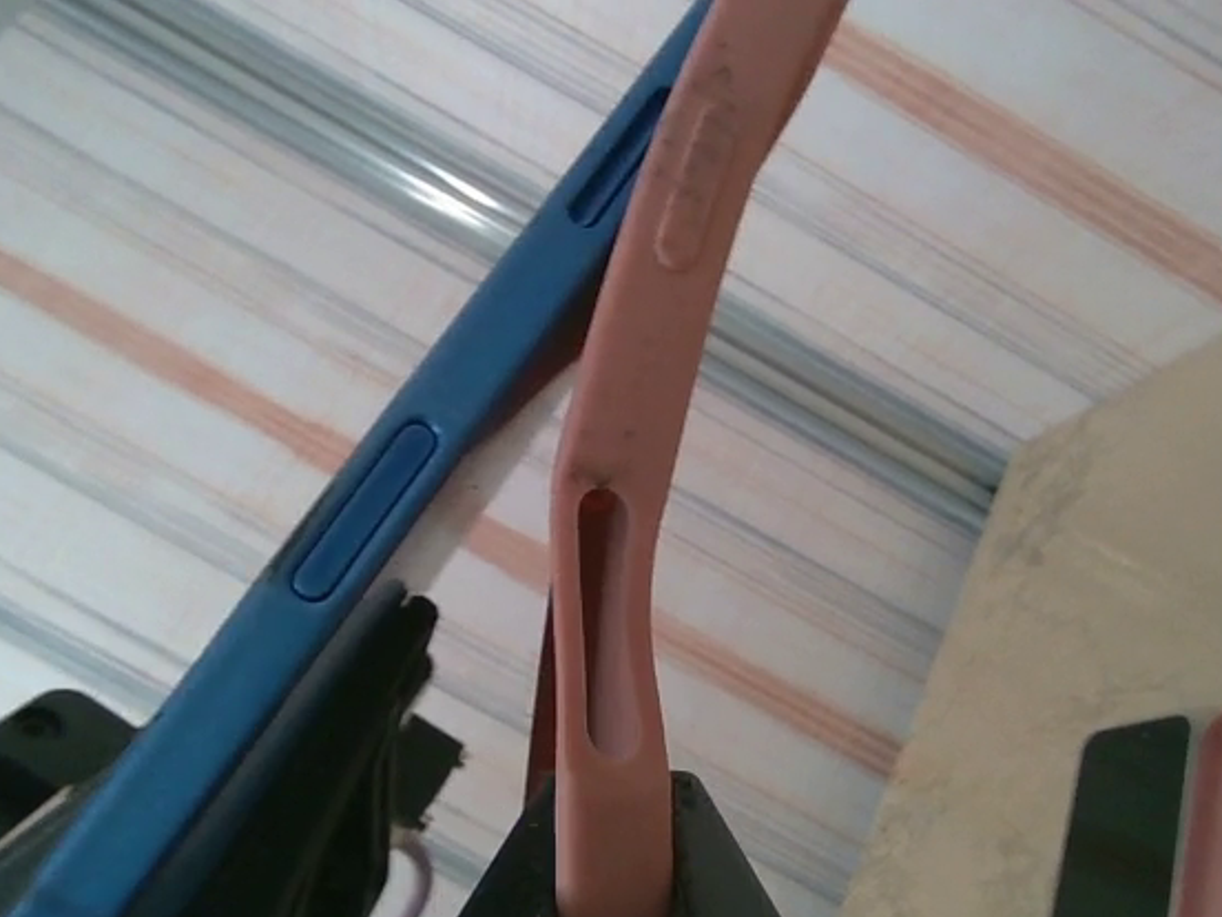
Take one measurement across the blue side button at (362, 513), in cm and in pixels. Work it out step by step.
True span ≈ 1.9 cm
Opposite edges: (302, 597), (426, 427)
Span in the image = √((426 - 302)² + (597 - 427)²) = 210 px
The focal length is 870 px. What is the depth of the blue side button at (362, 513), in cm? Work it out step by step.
Depth = focal length · true span / span in the image = 870 · 1.9 / 210 = 7.9 cm
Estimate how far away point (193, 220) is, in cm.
73.0
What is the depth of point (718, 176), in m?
0.078
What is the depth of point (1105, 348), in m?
0.593
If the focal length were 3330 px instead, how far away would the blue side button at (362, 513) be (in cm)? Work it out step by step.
Depth = focal length · true span / span in the image = 3330 · 1.9 / 210 = 30.1 cm
